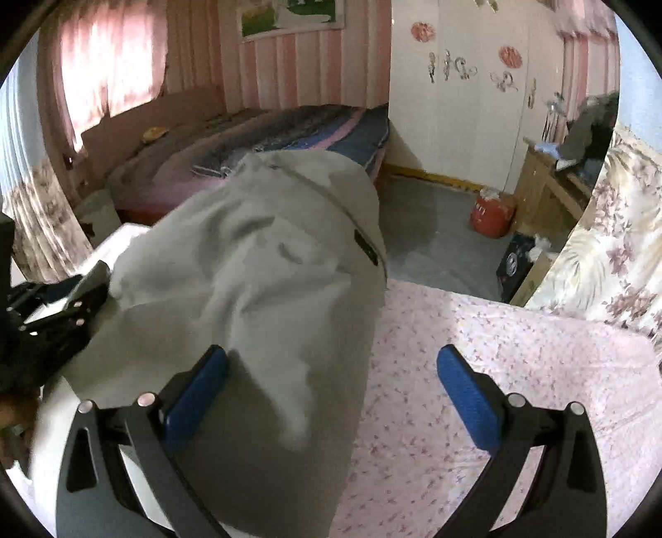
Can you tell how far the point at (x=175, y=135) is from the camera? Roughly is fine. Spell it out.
One hundred seventy-six centimetres
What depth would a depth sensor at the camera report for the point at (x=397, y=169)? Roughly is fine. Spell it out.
Two hundred eighteen centimetres
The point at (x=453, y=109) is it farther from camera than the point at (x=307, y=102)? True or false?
False
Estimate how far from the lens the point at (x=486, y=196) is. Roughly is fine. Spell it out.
One hundred forty-eight centimetres
